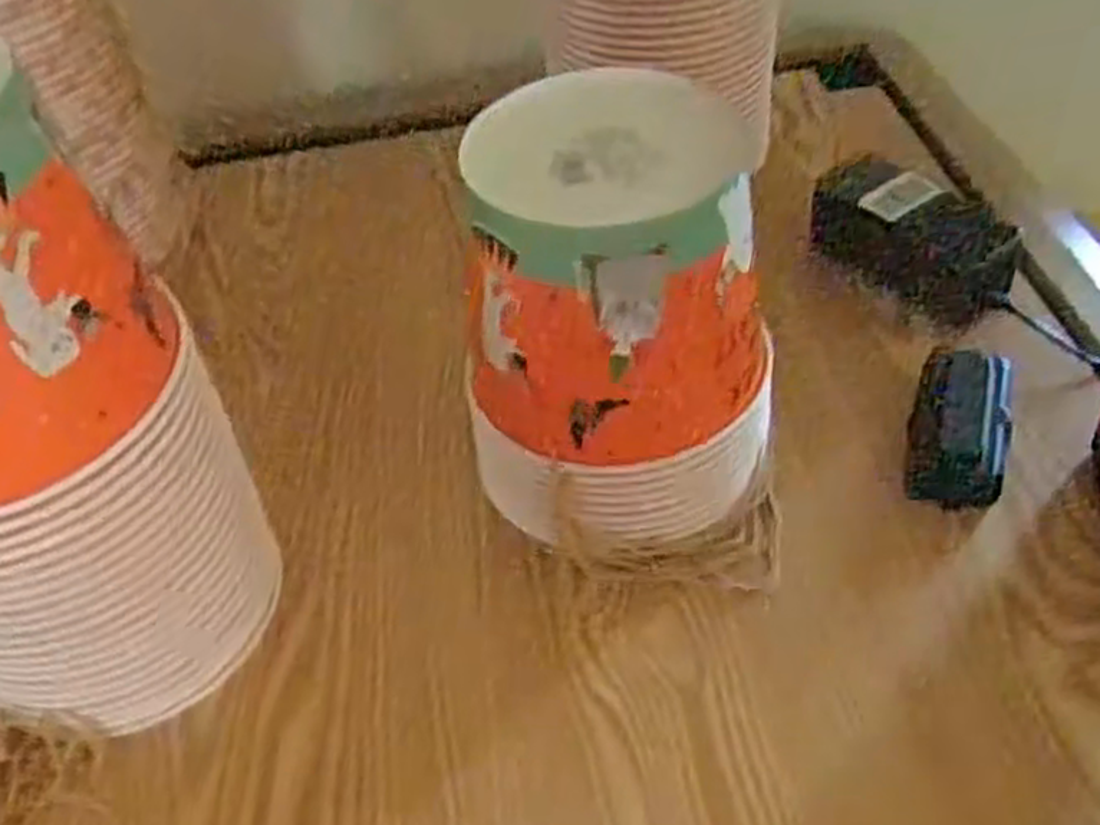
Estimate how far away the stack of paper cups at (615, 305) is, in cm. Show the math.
Opposite edges: (608, 67), (627, 545)
Real size ≈ 24.3 cm
Apparent size = √((627 - 608)² + (545 - 67)²) = 478 px
Focal length ≈ 1100 px
Depth = focal length × real size / apparent size = 1100 × 24.3 / 478 = 55.9 cm
